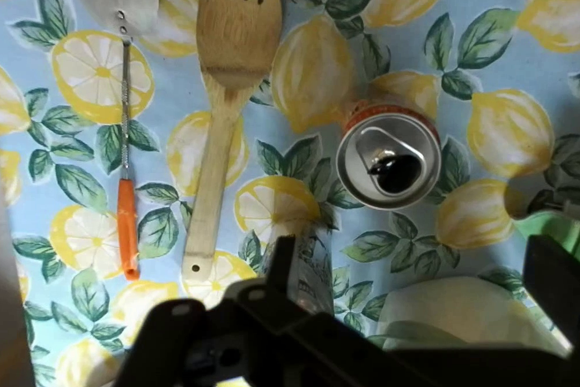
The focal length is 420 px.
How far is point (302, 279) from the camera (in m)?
0.275
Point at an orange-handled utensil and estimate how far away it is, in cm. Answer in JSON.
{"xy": [126, 201], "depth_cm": 37.5}
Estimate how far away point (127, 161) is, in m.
0.366
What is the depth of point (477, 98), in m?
0.360
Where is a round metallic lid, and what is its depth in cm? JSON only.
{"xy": [391, 136], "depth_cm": 21.8}
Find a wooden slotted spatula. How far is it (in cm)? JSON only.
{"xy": [240, 11], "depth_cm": 32.6}
